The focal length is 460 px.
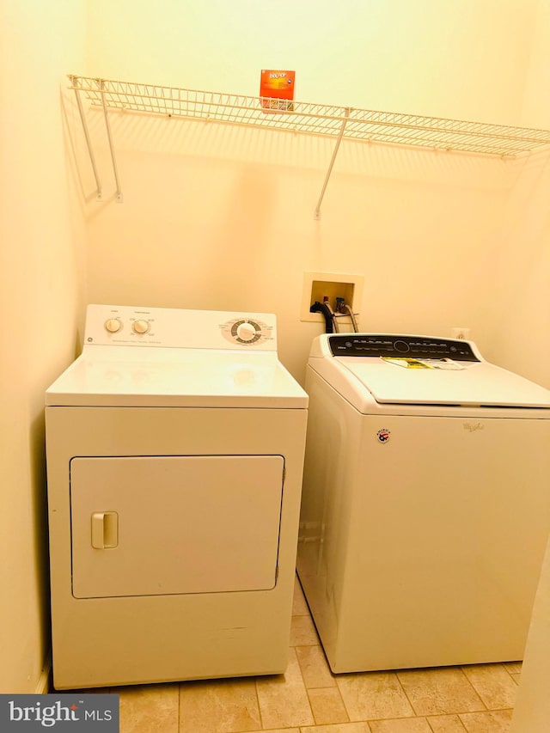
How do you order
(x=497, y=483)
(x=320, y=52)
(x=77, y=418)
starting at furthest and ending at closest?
(x=320, y=52) > (x=497, y=483) > (x=77, y=418)

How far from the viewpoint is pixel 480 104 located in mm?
1895

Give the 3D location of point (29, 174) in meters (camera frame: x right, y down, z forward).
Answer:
(-0.58, -0.45, 1.10)

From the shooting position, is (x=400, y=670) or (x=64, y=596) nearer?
(x=64, y=596)

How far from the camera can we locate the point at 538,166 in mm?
1821

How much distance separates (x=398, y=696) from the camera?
143 cm

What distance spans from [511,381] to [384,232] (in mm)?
801

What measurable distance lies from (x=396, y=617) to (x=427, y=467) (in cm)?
50

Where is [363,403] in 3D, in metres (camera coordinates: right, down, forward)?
(0.24, 0.10, 1.28)

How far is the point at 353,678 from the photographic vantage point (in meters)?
1.48

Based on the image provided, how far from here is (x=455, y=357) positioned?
72.4 inches

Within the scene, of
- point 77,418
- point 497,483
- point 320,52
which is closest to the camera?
point 77,418

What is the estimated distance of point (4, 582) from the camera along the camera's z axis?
1017mm

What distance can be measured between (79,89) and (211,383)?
3.21ft

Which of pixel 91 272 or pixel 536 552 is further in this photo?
pixel 91 272

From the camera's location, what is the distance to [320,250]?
1.92m

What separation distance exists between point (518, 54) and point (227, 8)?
117 cm

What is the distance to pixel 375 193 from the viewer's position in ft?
6.27

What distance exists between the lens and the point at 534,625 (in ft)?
2.66

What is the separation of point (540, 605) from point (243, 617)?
849 mm

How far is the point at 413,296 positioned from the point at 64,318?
4.56ft

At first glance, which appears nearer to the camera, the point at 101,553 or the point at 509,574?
the point at 101,553

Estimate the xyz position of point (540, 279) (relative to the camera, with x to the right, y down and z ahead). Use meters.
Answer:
(1.02, -0.33, 1.78)
